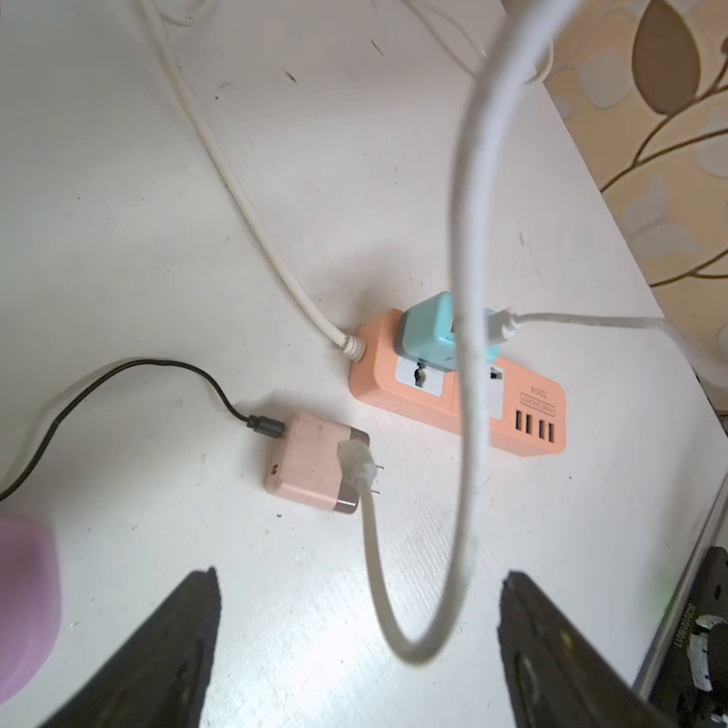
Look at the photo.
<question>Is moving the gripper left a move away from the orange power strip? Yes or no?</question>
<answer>Yes.</answer>
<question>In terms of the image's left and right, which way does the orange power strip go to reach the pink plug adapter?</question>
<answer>Left.</answer>
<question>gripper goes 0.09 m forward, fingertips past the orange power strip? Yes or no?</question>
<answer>No.</answer>
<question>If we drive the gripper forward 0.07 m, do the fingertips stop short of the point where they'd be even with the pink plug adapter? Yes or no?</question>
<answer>Yes.</answer>
